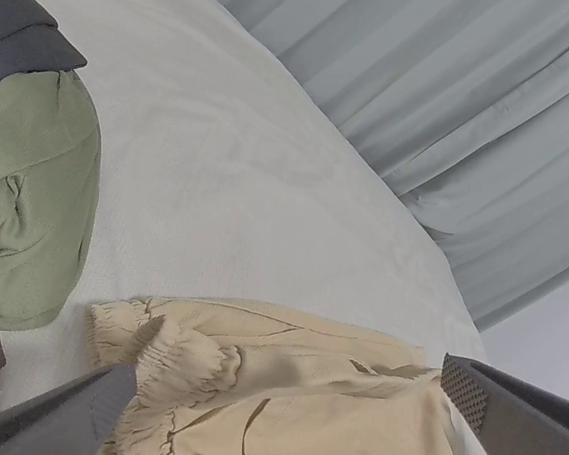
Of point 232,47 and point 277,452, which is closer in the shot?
point 277,452

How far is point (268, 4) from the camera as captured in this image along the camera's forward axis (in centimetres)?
87.4

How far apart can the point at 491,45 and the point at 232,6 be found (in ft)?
2.922

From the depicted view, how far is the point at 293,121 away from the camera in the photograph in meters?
0.670

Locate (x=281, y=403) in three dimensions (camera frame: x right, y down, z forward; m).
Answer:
(-0.002, 0.098, 0.173)

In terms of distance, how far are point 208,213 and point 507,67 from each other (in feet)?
4.150

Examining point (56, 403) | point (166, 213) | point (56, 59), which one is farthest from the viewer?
point (166, 213)

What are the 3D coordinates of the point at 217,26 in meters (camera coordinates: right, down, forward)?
(-0.147, -0.432, 0.627)

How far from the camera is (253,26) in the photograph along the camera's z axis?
914 millimetres

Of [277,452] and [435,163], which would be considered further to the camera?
[435,163]

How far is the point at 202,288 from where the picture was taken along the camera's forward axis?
226 mm

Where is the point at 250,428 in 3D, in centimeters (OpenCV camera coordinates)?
(-1.7, 10.5, 15.7)

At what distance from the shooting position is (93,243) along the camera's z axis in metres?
0.176

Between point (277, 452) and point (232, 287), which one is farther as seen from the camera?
point (232, 287)

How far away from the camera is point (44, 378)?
0.120 meters

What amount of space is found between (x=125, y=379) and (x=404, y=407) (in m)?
0.319

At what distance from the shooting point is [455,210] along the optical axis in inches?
53.87

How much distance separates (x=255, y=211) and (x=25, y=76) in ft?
0.792

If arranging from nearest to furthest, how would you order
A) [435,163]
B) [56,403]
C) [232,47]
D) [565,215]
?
[56,403]
[232,47]
[435,163]
[565,215]

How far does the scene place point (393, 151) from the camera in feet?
4.069

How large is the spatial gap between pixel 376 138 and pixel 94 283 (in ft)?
3.934

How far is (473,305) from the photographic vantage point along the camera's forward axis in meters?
1.831

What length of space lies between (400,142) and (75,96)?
4.020 feet
